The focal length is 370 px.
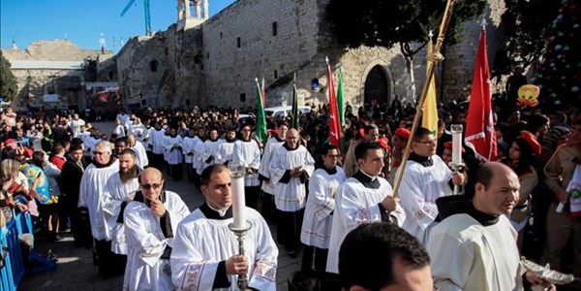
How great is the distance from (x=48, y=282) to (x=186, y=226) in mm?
3534

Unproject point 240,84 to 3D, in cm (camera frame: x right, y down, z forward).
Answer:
(-343, -417, 2564)

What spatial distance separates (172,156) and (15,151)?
496cm

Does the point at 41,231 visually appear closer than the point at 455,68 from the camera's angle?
Yes

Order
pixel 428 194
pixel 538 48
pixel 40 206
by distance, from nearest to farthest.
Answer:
pixel 428 194 → pixel 40 206 → pixel 538 48

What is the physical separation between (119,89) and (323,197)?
128ft

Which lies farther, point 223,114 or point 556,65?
point 223,114

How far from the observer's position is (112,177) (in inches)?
181

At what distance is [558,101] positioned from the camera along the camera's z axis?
8367mm

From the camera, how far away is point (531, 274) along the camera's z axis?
226cm

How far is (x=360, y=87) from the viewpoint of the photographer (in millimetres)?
19750

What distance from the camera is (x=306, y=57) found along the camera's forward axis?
62.2ft

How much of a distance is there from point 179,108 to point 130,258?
26.8 meters

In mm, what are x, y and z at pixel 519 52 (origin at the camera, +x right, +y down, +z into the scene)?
(13792, -5569, 22422)

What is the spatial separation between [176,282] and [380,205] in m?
1.92

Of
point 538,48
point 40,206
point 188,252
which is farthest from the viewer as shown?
point 538,48

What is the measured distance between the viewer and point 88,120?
35.1 metres

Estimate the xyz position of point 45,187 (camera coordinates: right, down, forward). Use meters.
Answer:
(-4.01, 0.69, 6.11)

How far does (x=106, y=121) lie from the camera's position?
3594 centimetres

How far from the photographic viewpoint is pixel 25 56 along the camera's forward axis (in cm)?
5241

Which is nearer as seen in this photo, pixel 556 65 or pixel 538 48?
pixel 556 65

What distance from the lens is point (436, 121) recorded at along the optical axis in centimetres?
467

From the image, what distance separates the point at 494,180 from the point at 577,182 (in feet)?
8.46
